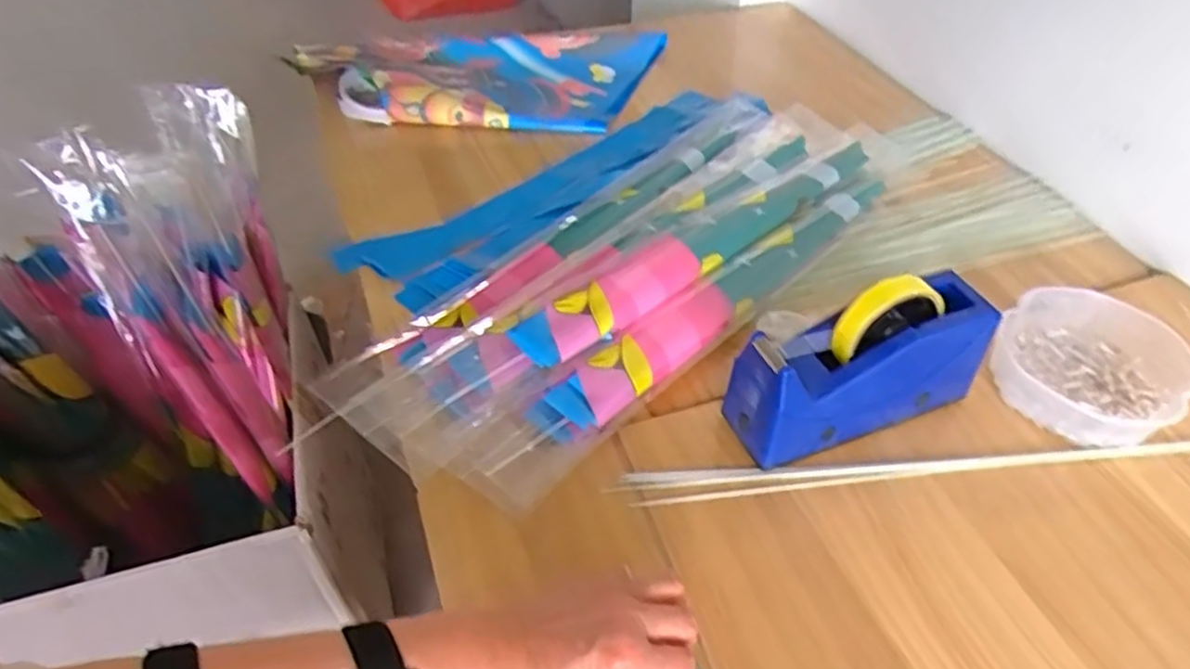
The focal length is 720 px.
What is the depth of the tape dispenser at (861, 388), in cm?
54.9
